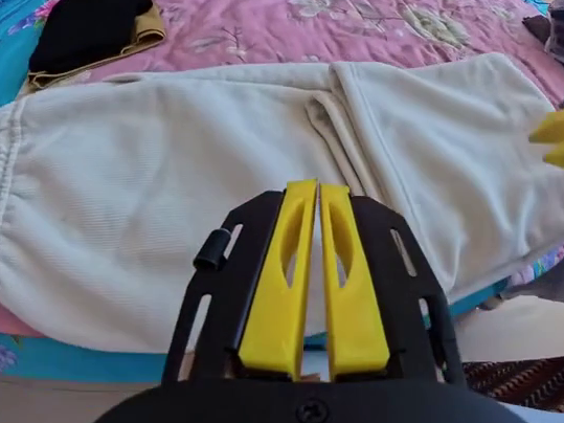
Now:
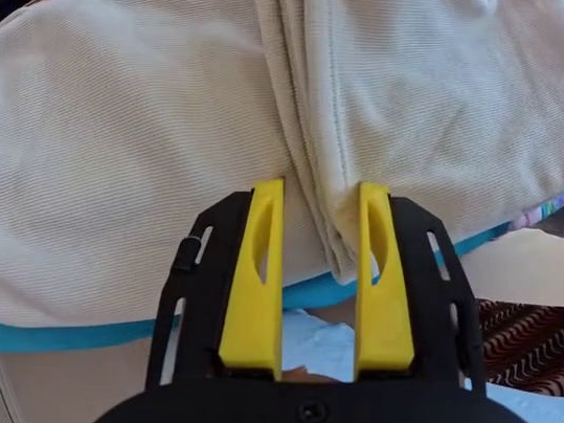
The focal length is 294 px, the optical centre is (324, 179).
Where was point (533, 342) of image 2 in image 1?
[533, 386]
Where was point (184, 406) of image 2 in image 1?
on the gripper
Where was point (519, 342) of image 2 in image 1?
[521, 388]
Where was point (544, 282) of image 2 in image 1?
[542, 345]
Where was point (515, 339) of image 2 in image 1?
[517, 387]
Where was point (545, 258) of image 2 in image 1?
[542, 323]
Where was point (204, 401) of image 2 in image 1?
on the gripper
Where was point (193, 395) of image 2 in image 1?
on the gripper
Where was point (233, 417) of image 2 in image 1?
on the gripper
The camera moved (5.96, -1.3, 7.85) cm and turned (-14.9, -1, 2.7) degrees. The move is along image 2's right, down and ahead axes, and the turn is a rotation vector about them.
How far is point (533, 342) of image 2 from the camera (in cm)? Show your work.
In image 1: (533, 386)
Lens distortion: too large to triangulate
Depth ≈ 33.4 cm
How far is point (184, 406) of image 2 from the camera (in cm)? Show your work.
In image 1: it moves with the camera, so can't triangulate
Depth ≈ 4.4 cm
